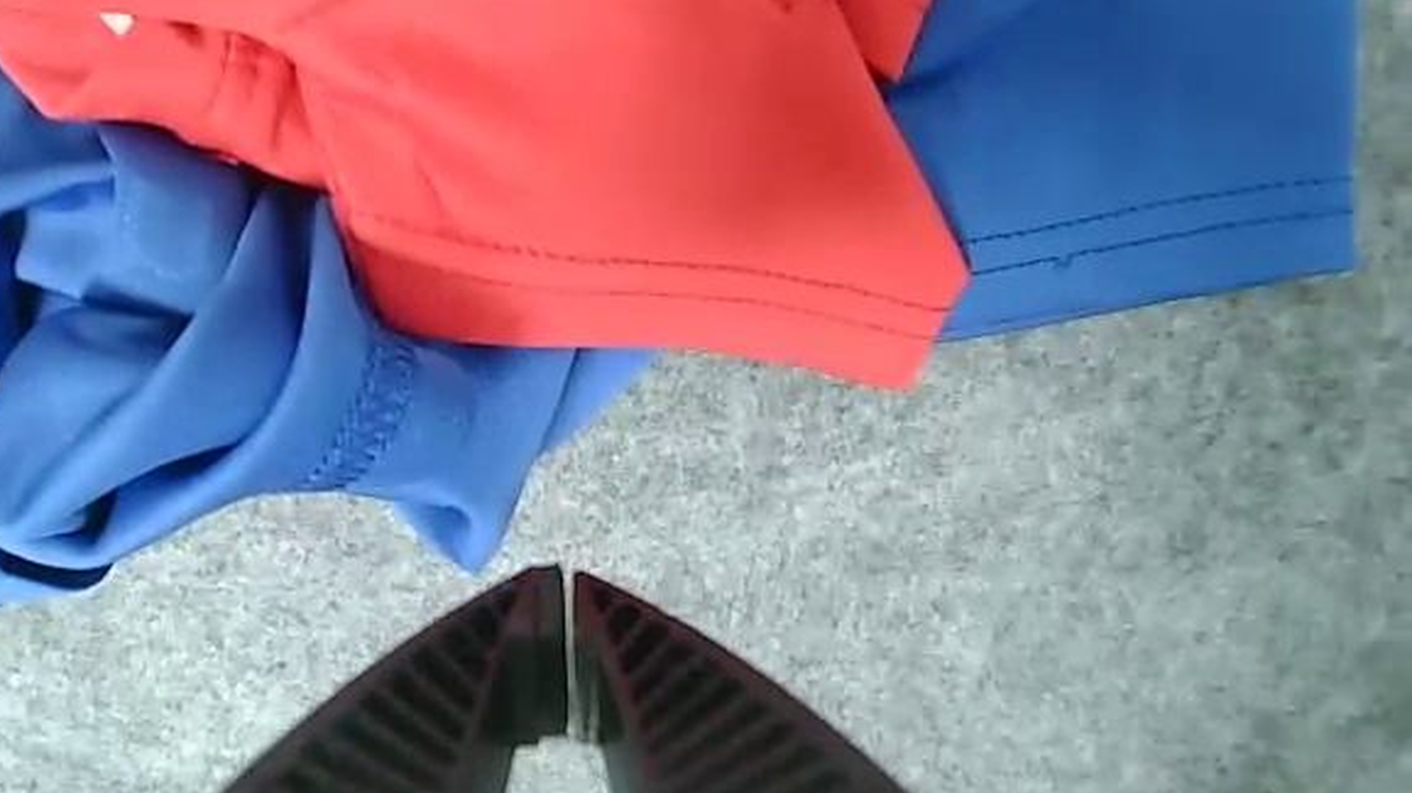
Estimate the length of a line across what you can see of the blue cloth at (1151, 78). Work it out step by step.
True size ≈ 7.8 cm
Opposite edges: (904, 78), (1352, 78)
Size in pixels = 1352 − 904 = 448 px
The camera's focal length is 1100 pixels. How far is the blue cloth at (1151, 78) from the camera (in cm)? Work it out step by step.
Distance = focal length × true size / size in pixels = 1100 × 7.8 / 448 = 19.2 cm
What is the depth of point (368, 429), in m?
0.144
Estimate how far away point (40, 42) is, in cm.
15.1
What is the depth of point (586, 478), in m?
0.220
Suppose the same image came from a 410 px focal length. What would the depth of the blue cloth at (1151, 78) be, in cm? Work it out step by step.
Distance = focal length × true size / size in pixels = 410 × 7.8 / 448 = 7.1 cm
